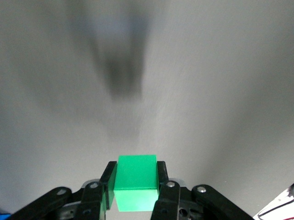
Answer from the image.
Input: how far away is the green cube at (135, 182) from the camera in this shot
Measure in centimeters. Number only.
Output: 13.6
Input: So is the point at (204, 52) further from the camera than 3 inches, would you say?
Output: Yes
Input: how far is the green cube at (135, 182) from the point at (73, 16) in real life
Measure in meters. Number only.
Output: 0.152
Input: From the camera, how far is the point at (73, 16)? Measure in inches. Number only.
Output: 6.2
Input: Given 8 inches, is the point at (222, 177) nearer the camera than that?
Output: No
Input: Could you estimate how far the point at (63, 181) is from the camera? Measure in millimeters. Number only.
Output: 317
